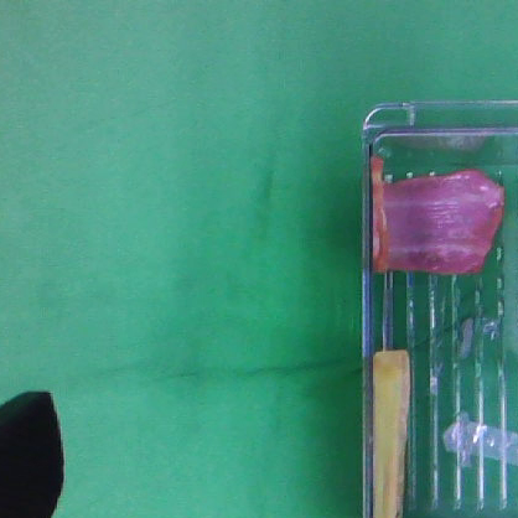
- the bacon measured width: 48 mm.
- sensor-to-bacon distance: 296 mm.
